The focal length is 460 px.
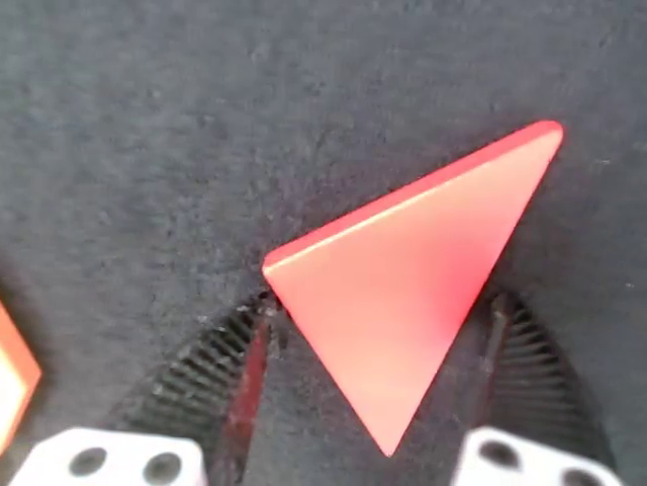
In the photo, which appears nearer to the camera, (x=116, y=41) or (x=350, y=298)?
(x=116, y=41)

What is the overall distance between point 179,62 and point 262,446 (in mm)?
111

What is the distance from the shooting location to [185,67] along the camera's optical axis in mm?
93

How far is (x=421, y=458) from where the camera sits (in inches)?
5.56

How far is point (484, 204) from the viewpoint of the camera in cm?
10.1

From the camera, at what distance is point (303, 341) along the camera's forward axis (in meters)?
0.122

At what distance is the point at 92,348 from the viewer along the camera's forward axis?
126mm

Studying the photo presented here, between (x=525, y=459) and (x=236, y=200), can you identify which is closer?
(x=525, y=459)

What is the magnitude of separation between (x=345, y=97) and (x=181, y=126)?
0.116 ft

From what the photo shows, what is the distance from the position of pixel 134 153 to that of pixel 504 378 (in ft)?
0.293

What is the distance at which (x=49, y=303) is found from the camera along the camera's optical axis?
0.119 m

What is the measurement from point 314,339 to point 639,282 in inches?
3.16

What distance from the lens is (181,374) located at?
92 mm

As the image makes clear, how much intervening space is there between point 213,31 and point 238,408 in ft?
0.241

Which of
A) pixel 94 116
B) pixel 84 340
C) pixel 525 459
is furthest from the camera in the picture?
pixel 84 340

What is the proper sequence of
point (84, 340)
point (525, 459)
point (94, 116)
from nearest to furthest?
point (525, 459), point (94, 116), point (84, 340)

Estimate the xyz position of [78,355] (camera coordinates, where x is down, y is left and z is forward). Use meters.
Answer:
(0.033, 0.066, 0.127)

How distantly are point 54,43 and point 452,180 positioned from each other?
0.086 metres

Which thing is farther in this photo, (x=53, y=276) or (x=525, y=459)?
(x=53, y=276)

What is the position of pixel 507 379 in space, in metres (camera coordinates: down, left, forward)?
(0.027, -0.036, 0.088)

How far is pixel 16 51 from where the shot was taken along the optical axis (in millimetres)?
92

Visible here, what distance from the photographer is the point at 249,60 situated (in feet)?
0.302

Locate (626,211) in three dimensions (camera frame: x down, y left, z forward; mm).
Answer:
(-6, -69, 104)
